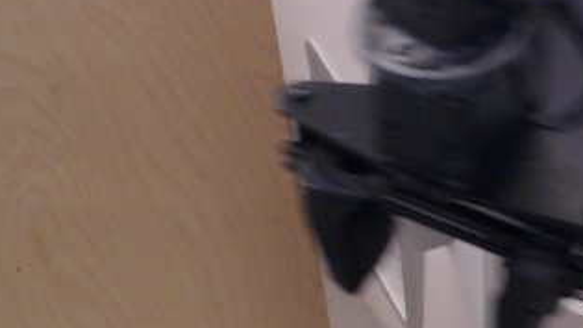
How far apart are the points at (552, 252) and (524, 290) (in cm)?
1.4
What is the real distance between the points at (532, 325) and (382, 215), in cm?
6.4
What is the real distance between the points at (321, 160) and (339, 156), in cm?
0.5
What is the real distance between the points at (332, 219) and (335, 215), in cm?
0.3
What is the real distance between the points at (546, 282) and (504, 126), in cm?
4.2
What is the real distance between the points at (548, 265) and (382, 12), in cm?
8.0
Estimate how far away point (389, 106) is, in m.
0.282
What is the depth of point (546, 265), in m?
0.293
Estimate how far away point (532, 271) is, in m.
0.294
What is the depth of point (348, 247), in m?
0.333
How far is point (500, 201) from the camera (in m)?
0.288
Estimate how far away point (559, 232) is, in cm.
29.5
